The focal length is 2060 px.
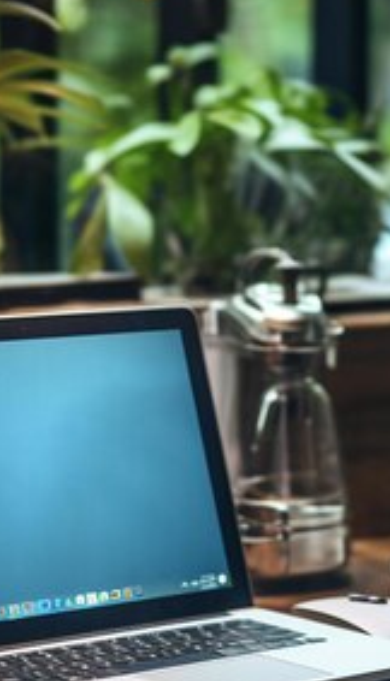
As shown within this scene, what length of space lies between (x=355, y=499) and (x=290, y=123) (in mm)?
471

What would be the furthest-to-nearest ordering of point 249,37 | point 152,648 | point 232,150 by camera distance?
point 249,37
point 232,150
point 152,648

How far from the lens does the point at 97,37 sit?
6.15 m

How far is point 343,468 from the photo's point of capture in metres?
2.32

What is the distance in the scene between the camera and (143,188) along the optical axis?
249 cm

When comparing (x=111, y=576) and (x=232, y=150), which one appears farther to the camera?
(x=232, y=150)

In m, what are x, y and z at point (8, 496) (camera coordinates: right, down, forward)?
(-0.15, 0.13, 1.69)

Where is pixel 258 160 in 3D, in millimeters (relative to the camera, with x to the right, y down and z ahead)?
(76, -214, 2459)

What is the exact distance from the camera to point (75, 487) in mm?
1729

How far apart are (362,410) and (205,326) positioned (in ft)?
1.06

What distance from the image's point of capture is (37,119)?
2.14 m

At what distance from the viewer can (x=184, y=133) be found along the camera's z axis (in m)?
2.41

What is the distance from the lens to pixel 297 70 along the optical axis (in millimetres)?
8147

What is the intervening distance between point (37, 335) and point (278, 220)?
821mm

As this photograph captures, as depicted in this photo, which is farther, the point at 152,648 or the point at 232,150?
the point at 232,150

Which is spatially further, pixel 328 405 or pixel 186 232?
pixel 186 232

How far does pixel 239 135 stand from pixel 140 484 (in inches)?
30.9

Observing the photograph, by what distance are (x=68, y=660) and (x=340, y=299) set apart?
0.91m

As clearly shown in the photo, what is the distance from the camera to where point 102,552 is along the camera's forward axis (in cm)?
173

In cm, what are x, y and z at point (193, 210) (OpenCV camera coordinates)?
(0, -16, 247)

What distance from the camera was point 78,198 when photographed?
2528 millimetres

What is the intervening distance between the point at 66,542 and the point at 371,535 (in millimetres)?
721

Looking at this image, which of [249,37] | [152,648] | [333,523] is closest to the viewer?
[152,648]
